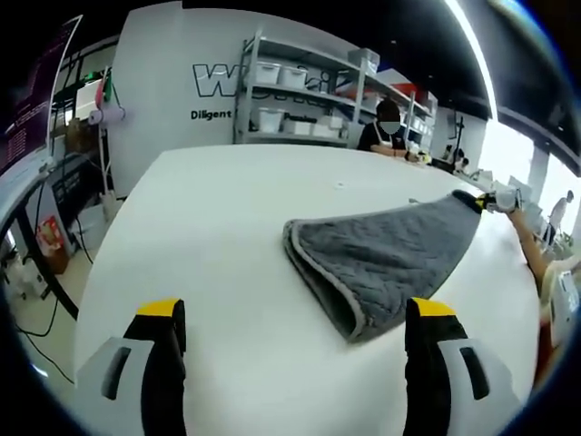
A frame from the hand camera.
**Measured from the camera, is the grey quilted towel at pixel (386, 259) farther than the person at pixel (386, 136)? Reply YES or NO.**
NO.

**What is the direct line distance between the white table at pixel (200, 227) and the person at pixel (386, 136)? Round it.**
Approximately 1.8 m.

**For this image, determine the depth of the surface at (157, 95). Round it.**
Approximately 1.5 m.

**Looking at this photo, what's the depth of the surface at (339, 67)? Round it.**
Approximately 2.1 m.

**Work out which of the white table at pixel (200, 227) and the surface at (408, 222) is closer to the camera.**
The white table at pixel (200, 227).

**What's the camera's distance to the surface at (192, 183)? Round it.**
Approximately 0.4 m.

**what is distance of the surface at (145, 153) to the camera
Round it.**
Approximately 1.8 m.

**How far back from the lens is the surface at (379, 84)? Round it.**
Approximately 2.4 m.

